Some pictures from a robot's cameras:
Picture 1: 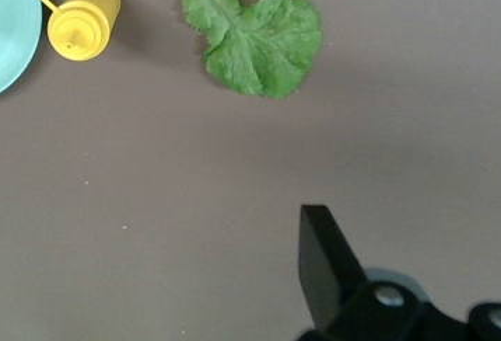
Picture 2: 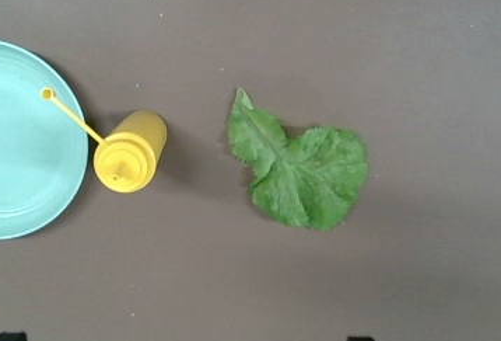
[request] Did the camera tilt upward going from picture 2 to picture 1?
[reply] no
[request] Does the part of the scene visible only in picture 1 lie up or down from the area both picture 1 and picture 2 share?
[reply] down
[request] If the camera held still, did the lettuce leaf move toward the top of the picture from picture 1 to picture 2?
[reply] no
